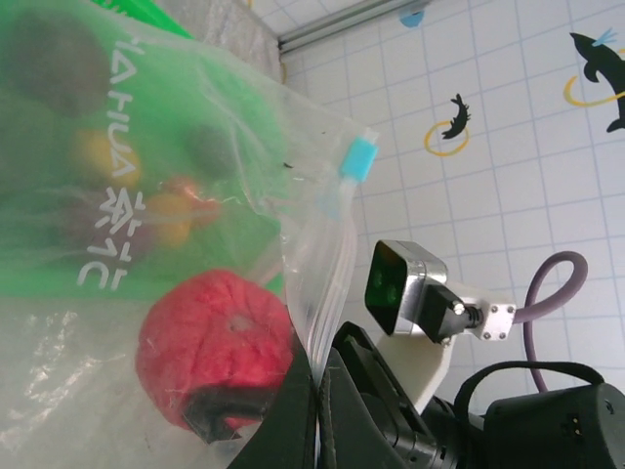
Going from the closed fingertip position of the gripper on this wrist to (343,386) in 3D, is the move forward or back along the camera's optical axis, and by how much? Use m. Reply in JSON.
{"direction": "back", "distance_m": 0.023}

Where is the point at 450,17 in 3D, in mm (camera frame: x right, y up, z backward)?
(264, 416, -719)

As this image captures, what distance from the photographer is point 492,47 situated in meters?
0.69

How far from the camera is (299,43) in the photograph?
82.9 cm

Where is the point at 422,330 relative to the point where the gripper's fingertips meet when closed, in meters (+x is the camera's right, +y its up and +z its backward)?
(0.054, -0.014, -0.093)

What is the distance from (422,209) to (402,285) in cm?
58.2

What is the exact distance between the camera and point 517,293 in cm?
66.7

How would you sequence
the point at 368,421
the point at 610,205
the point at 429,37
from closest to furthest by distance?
the point at 368,421
the point at 610,205
the point at 429,37

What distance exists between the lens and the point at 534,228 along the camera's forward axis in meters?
0.66

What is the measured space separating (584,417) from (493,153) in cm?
60.1

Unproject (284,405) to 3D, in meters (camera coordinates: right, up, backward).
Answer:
(-0.005, -0.029, -0.066)

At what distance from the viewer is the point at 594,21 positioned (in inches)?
24.52

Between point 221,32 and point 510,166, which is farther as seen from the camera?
point 510,166

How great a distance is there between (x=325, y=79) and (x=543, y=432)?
78.4 cm

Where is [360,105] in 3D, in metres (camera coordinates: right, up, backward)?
(0.103, 0.272, -0.794)

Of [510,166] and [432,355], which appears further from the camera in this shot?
[510,166]

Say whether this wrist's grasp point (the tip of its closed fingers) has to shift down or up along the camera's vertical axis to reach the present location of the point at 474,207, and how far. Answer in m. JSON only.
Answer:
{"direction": "up", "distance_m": 0.085}

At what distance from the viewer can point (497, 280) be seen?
26.80 inches

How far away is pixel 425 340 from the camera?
0.20 m

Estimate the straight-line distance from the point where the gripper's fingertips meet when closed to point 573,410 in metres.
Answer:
0.15

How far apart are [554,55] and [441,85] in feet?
0.61

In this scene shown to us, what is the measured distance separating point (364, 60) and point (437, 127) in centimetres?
21.3

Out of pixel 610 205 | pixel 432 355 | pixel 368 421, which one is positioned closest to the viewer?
pixel 368 421

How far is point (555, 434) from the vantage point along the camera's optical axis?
17.5 centimetres

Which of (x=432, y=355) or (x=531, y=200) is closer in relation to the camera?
(x=432, y=355)

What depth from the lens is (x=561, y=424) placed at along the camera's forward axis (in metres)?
0.17

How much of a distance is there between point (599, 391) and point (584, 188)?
1.868 feet
